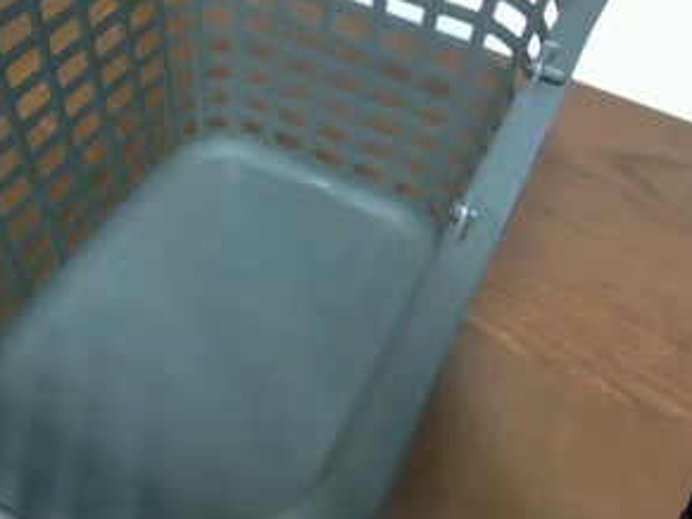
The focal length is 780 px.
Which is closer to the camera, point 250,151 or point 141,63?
point 141,63

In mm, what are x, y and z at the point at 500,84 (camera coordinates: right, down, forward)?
(96, -110, 489)

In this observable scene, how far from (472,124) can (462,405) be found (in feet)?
0.622

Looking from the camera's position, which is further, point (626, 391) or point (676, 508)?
point (626, 391)

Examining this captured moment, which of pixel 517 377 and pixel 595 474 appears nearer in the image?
pixel 595 474

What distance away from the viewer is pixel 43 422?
1.536ft

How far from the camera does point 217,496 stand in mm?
455

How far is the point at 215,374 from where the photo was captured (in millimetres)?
507

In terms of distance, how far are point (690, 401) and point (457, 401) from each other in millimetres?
168

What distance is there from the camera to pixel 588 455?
519 mm

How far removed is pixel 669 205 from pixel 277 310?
364 millimetres

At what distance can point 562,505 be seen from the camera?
19.48 inches

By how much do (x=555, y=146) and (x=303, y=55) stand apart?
0.272 metres

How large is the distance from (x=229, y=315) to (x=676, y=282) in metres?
0.354

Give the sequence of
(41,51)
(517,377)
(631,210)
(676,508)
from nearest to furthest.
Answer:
(41,51) → (676,508) → (517,377) → (631,210)

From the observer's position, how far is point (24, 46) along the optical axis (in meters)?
0.426

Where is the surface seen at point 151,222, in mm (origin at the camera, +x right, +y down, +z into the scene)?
(-149, -28, 580)

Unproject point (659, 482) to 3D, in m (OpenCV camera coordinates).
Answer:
(0.202, 0.144, 0.513)

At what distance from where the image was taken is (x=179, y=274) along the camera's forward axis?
1.815 feet

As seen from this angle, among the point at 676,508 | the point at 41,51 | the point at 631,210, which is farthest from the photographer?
the point at 631,210

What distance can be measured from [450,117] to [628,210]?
0.736 ft

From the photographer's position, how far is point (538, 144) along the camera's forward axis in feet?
1.002

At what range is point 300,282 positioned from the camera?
0.562 m
